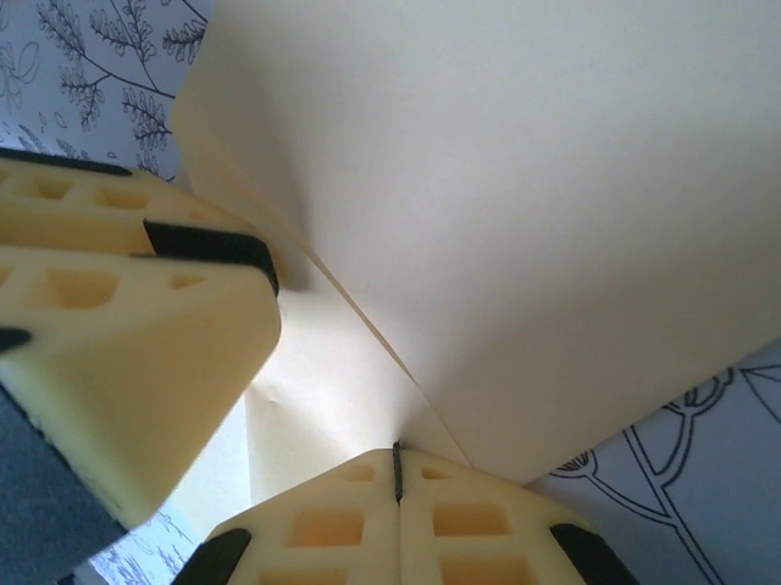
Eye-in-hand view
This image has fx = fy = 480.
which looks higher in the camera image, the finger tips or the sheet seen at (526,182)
the sheet seen at (526,182)

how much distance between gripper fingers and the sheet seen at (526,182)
61 mm

